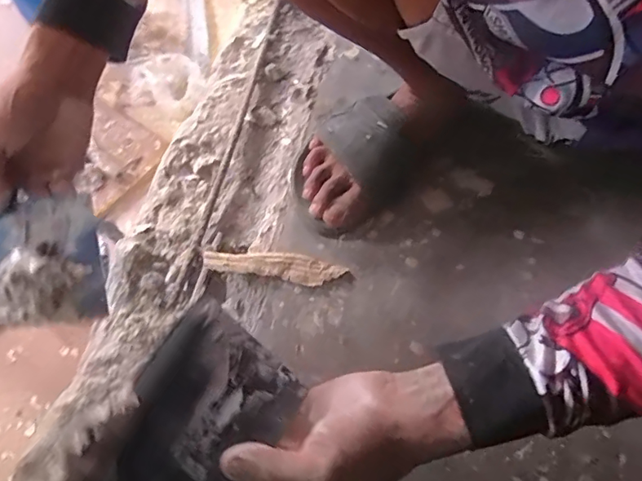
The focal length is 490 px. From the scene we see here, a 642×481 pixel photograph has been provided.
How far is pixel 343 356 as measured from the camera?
47.7 cm

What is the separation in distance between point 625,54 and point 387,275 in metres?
0.298

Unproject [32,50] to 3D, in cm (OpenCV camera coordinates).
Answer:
(-22.5, -14.8, 36.1)

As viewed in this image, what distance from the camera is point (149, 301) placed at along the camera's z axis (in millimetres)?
498

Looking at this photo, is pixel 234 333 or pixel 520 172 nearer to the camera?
pixel 234 333

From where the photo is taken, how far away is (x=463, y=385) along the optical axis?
1.032ft

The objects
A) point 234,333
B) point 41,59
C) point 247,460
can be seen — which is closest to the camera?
point 247,460

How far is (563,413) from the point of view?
11.91 inches

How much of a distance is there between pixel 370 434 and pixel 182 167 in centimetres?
40.1

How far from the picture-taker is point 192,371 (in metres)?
0.311

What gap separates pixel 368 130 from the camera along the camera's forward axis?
0.521 meters

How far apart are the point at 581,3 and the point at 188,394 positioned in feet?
0.999

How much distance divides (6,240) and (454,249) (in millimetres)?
425

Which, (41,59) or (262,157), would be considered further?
(262,157)

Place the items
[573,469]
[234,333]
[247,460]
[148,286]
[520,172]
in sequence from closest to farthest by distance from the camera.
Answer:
[247,460] < [234,333] < [573,469] < [148,286] < [520,172]

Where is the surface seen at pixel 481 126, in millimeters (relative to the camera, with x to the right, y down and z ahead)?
(188, -134, 589)

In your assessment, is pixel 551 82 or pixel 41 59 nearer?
pixel 551 82

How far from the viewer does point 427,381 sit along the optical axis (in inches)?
12.75

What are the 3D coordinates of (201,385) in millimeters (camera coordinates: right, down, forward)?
(-77, 93, 309)

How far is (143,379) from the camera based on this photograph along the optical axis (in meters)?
0.294

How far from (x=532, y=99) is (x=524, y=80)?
0.057 ft

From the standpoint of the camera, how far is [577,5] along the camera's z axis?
0.811 feet

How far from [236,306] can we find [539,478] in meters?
0.313
